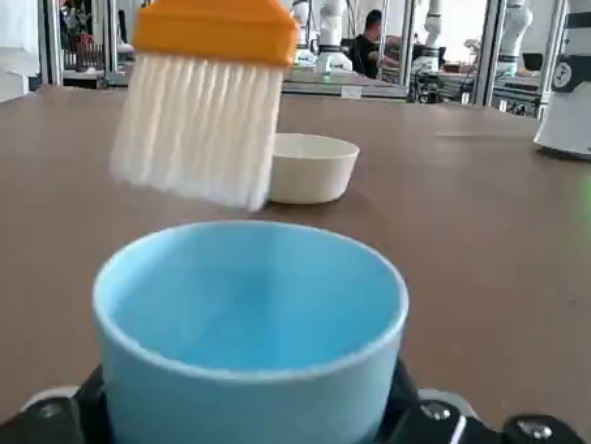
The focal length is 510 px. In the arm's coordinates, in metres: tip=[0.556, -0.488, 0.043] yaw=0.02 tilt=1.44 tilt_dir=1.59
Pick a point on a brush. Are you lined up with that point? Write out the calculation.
Brush: pixel (209, 63)
Going straight down, the gripper lands at: (259, 351)
Offset right in the image ≈ -0.019 m
Offset up in the image ≈ 0.021 m
Image right, in the arm's axes = (cos(yaw), sin(yaw)) = (cos(0.02), sin(0.02)) = (1.000, 0.020)
Image up, in the arm's axes = (-sin(yaw), cos(yaw)) = (-0.020, 1.000)
Move = offset right · image right + offset up · image up = -0.019 · (1.000, 0.020) + 0.021 · (-0.020, 1.000) = (-0.019, 0.021) m
Target = tip + move = (0.556, -0.488) + (-0.019, 0.021) = (0.537, -0.467) m
Length of the move = √((-0.019)² + 0.021²) = 0.028 m
Lined up (within 0.02 m)? 0.028 ≥ 0.02, so no
